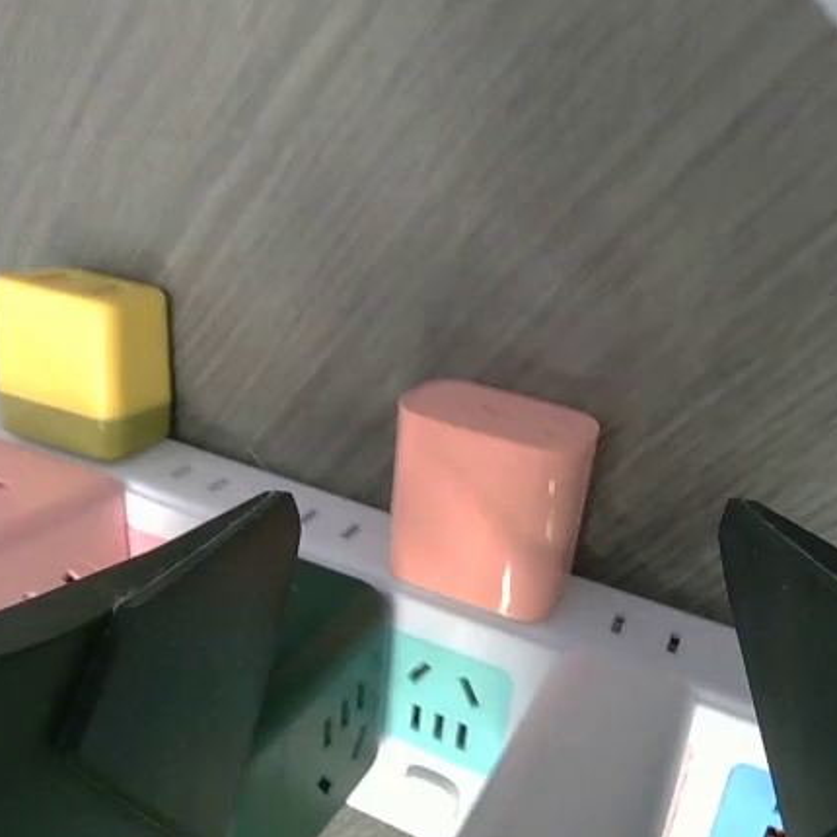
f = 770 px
Q: Is the claim 'the strip is not on the left side of the photo' correct?
A: yes
Q: Sliding the strip straight sideways in the image until it meets the yellow plug near x=80, y=363, which direction would it travel: left or right?
A: left
Q: Putting the salmon plug near x=493, y=499 into the spot the yellow plug near x=80, y=363 currently occupies means moving it which way in the image, left or right?
A: left
